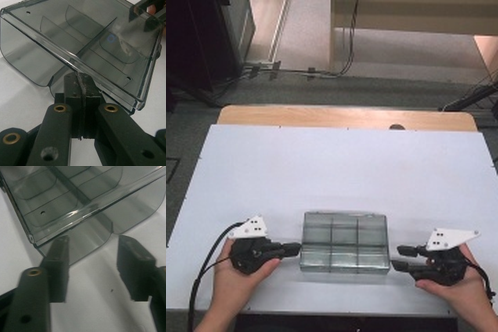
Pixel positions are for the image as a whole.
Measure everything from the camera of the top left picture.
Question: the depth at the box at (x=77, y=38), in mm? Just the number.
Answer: 205

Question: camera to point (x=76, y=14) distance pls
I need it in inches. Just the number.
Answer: 9.5

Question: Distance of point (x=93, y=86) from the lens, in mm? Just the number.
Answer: 88

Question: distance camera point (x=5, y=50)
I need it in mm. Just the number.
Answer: 126

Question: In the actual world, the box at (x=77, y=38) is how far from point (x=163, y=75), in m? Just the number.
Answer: 0.148

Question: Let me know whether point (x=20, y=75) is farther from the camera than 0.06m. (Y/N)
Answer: Y

